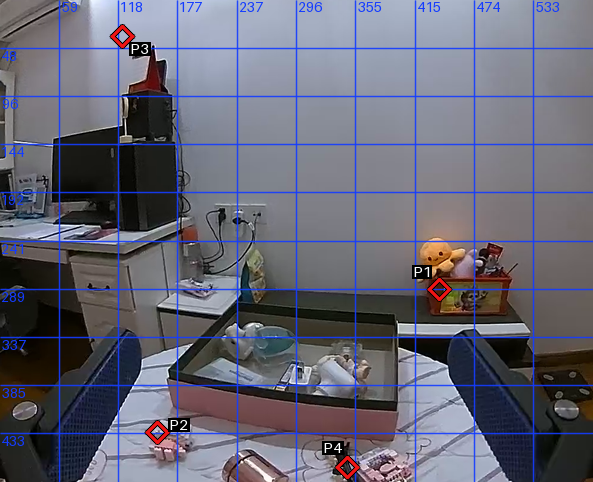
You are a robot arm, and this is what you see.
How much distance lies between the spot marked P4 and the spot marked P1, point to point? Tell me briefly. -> Around 112cm.
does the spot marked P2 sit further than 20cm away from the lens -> yes
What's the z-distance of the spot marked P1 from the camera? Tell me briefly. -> It's 132cm away.
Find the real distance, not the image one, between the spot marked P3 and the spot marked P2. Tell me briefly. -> 194cm
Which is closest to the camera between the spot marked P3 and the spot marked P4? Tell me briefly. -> The spot marked P4 is closer.
